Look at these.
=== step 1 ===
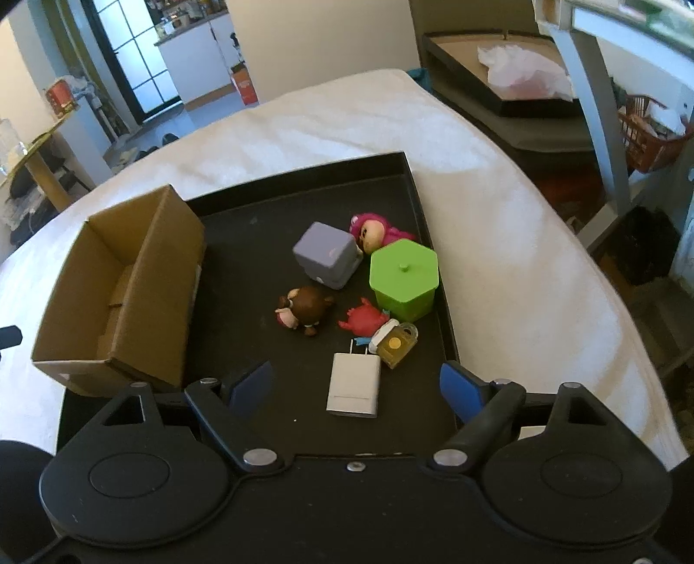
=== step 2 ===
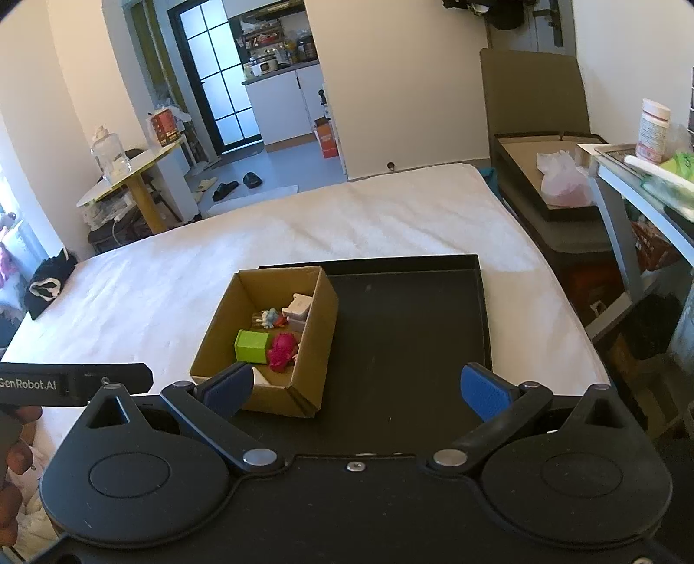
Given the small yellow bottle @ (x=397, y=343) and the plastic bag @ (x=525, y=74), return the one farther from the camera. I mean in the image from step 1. The plastic bag is the farther one.
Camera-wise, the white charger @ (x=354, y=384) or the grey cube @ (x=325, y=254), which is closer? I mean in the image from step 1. That would be the white charger.
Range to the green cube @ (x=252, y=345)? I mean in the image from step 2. It's 42.8 cm away.
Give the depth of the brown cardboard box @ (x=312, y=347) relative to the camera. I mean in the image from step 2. 38.5 cm, roughly.
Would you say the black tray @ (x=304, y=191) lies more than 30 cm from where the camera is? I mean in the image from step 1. Yes.
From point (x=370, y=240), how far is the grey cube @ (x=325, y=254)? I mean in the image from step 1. They're about 4.1 cm apart.
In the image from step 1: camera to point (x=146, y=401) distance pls Depth: 6.9 cm.
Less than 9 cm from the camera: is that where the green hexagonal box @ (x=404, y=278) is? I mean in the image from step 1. No.
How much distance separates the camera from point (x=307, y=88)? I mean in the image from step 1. About 60.1 cm from the camera.
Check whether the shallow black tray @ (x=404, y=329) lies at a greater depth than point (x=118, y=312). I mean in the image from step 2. No.
